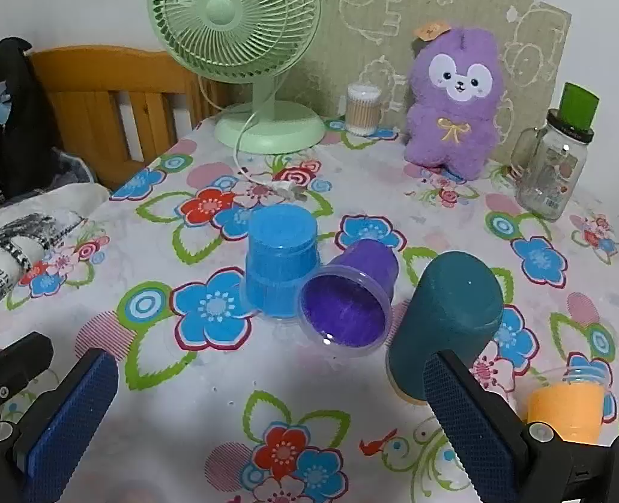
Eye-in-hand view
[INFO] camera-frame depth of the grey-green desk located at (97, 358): No grey-green desk in view.
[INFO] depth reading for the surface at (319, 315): 11.9 inches.
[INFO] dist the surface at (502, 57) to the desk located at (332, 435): 21.8 inches.
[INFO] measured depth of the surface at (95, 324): 11.4 inches.
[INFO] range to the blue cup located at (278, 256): 10.5 inches.
